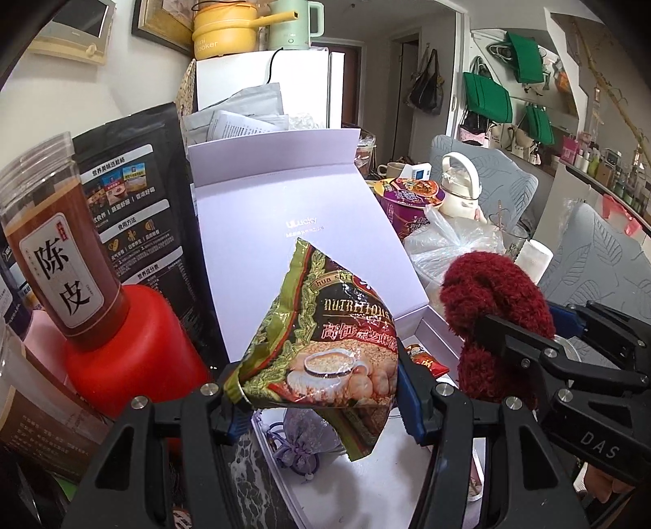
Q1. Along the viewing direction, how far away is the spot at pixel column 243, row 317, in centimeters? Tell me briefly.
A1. It's roughly 21.8 cm from the lens.

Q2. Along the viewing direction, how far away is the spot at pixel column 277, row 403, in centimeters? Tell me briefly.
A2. It's roughly 7.2 cm from the lens.

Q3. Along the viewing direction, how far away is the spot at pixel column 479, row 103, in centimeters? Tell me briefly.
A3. It's roughly 112.9 cm from the lens.

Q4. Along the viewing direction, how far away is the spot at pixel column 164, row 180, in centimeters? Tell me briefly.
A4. It's roughly 17.6 cm from the lens.

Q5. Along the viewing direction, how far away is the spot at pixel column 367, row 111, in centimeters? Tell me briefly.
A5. It's roughly 290.7 cm from the lens.

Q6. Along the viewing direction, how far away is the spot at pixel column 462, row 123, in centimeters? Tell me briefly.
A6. It's roughly 139.8 cm from the lens.

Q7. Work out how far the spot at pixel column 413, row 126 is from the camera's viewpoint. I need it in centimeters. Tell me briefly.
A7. Estimated at 202.3 cm.

